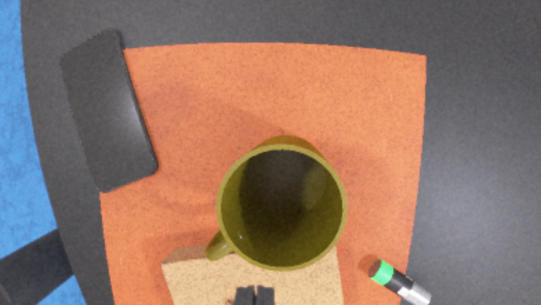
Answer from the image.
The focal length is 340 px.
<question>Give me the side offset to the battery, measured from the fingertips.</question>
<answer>right by 116 millimetres</answer>
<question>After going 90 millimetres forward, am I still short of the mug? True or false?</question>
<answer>true</answer>
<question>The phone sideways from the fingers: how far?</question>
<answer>left by 165 millimetres</answer>
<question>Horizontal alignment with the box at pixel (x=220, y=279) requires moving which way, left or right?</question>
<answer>left</answer>
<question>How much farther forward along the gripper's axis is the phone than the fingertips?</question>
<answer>216 millimetres</answer>
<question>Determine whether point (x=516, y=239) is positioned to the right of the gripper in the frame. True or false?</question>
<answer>true</answer>
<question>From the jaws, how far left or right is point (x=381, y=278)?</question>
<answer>right by 97 millimetres</answer>
